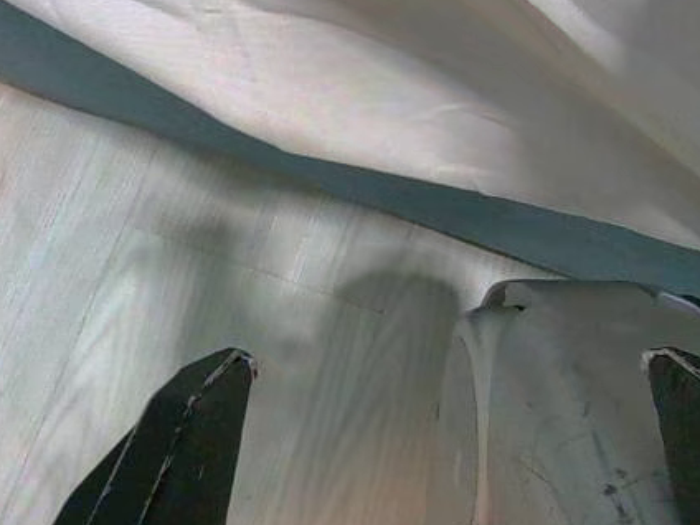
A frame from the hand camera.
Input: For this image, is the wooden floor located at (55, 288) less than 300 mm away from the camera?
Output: Nope
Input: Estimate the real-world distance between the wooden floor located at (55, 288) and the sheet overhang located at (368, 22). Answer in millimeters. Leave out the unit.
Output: 370
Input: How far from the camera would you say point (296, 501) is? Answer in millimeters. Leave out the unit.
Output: 467
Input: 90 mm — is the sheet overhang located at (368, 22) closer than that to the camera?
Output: Nope
